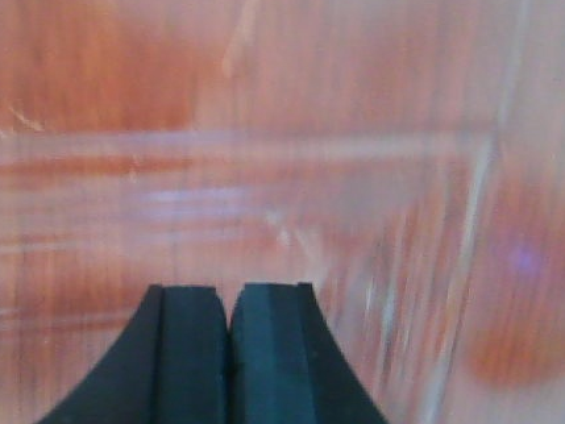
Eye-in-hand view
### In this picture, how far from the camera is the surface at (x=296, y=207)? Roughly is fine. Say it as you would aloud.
Nineteen centimetres.

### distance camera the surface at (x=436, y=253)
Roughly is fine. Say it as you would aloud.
Twenty-one centimetres.

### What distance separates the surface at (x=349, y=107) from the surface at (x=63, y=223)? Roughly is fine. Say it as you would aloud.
Eight centimetres.

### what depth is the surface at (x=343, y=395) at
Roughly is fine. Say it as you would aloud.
Eight centimetres.

